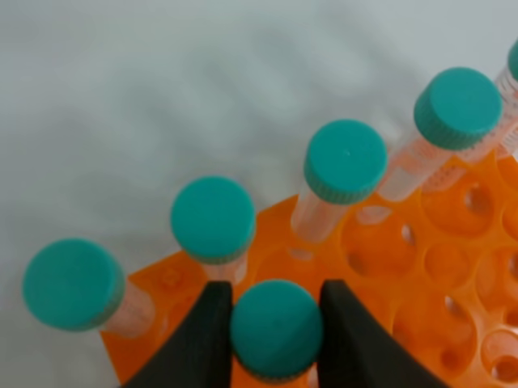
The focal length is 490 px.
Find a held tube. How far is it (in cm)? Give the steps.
Position in the image: (275, 328)
Edge pixels: (230, 330), (321, 330)
Size in the image = 321 - 230 = 91 px
True size ≈ 2.0 cm
Distance = focal length × true size / size in the image = 490 × 2.0 / 91 = 10.8 cm
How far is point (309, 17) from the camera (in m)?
0.260
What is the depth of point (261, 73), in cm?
24.7
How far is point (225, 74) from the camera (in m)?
0.245
